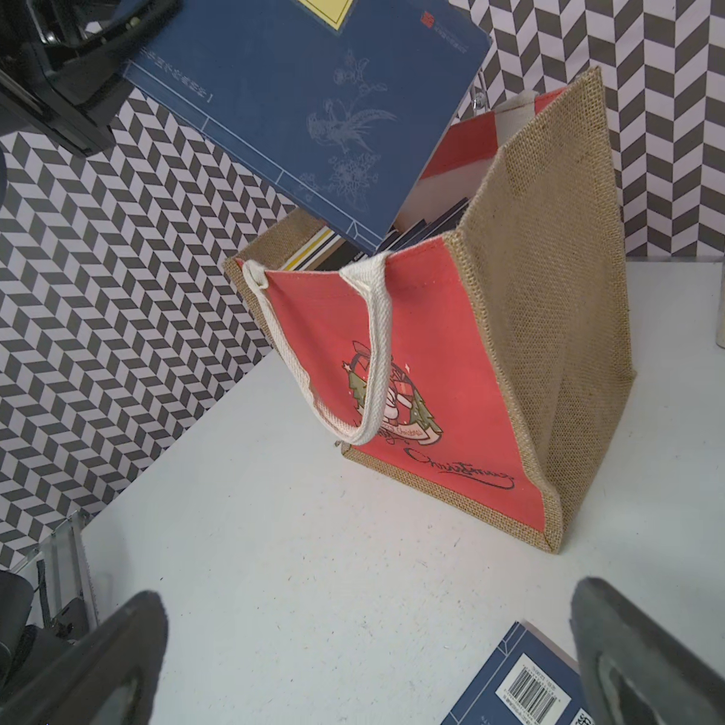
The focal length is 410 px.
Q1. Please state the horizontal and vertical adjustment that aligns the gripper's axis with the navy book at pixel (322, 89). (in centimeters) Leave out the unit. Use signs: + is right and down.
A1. [-0.7, -12.0]

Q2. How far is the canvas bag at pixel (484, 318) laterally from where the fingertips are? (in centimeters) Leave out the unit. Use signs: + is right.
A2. 7.3

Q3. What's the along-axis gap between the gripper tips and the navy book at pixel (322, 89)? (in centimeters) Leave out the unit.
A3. 21.3

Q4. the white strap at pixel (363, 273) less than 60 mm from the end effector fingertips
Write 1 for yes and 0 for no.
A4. 0

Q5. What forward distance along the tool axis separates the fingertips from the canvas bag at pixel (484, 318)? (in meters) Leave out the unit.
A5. 0.124

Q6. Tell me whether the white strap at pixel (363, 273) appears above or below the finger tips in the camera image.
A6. above

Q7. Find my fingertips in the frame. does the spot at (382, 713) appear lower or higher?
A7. lower

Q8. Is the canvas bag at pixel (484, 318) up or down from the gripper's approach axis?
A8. up

